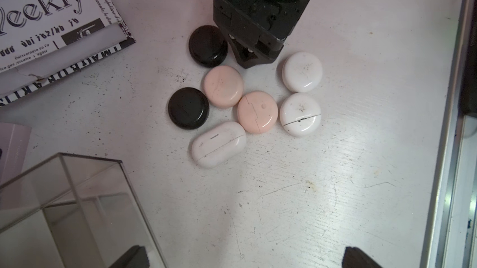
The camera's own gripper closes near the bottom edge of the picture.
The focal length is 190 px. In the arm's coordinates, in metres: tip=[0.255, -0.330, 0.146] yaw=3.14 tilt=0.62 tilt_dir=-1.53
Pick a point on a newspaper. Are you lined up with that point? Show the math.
Newspaper: pixel (40, 28)
Where the gripper would land if lowered straight down: (256, 212)
Offset right in the image ≈ -0.227 m
Offset up in the image ≈ 0.186 m
Image right, in the arm's axes = (cos(yaw), sin(yaw)) = (cos(3.14), sin(3.14)) = (-1.000, 0.002)
Image up, in the arm's axes = (-sin(yaw), cos(yaw)) = (-0.002, -1.000)
Move = offset right × image right + offset up × image up = -0.227 × (-1.000, 0.002) + 0.186 × (-0.002, -1.000) = (0.227, -0.186) m
Goal = tip + move = (0.255, -0.330) + (0.227, -0.186) = (0.482, -0.516) m
Distance to move = √(0.227² + (-0.186)²) = 0.293 m
Lined up (within 0.02 m)? 0.293 ≥ 0.02, so no
